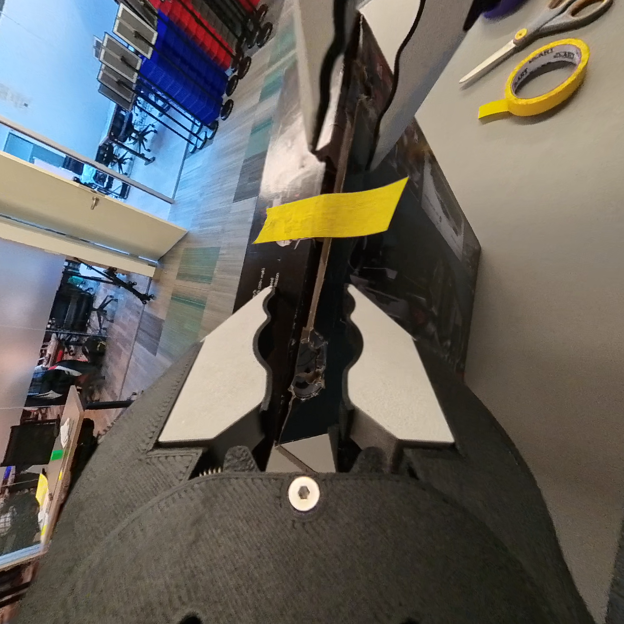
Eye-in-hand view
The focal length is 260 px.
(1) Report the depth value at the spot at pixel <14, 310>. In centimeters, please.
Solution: About 291.5 centimeters.
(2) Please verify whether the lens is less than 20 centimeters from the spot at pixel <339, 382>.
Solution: Yes
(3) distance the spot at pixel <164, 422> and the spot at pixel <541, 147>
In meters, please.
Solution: 0.594 meters or so.
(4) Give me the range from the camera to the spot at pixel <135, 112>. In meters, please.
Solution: Approximately 4.769 meters.
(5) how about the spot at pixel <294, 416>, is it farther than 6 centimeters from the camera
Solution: Yes
